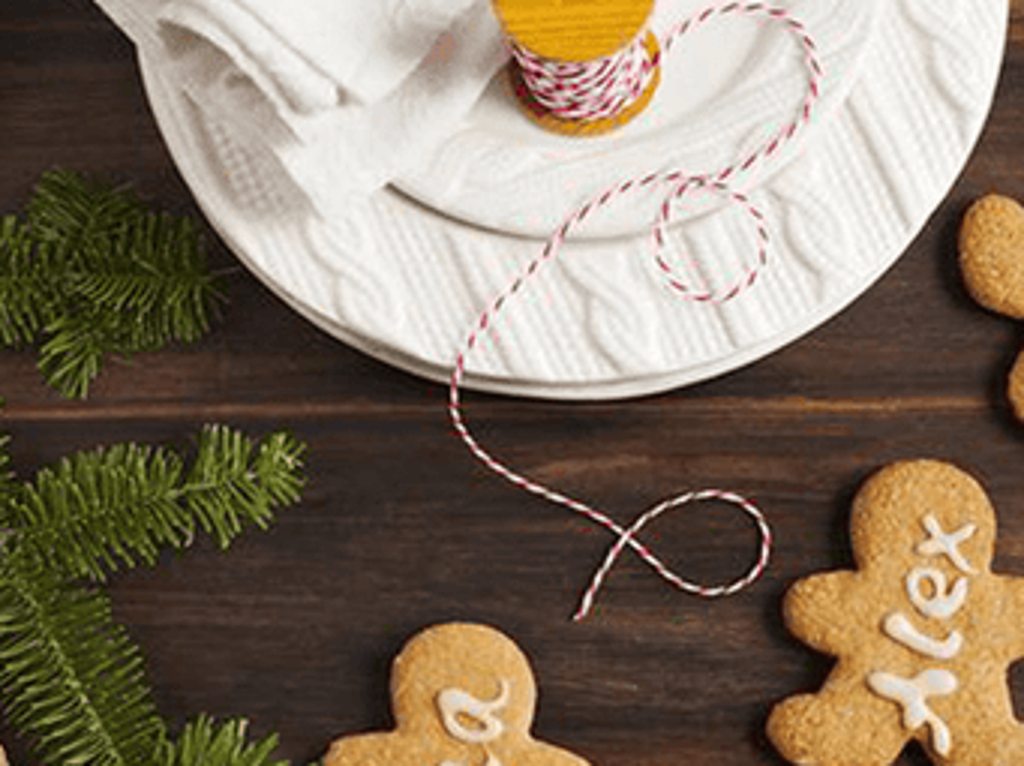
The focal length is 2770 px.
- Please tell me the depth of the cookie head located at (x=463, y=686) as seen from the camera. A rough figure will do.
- around 76 cm
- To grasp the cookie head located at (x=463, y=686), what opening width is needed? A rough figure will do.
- around 4 cm
